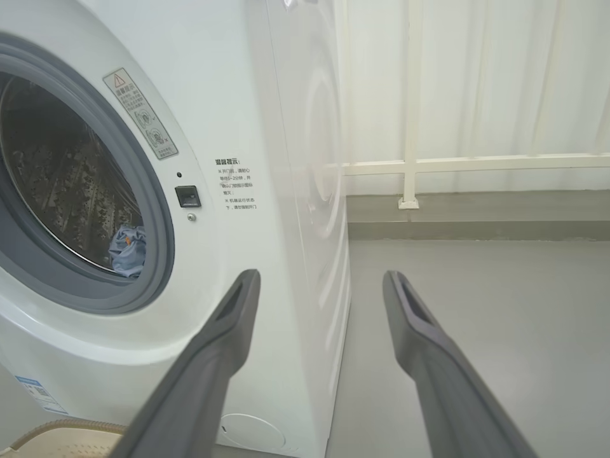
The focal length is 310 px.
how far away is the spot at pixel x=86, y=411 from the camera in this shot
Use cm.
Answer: About 56.3 cm.
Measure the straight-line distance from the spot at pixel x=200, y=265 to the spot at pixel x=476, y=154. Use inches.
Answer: roughly 42.9 in
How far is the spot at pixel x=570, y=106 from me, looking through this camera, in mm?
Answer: Depth: 982 mm.
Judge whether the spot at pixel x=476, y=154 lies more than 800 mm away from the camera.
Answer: Yes
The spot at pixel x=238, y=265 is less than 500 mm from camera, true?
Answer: Yes
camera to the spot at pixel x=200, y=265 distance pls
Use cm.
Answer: It's 35.5 cm away.
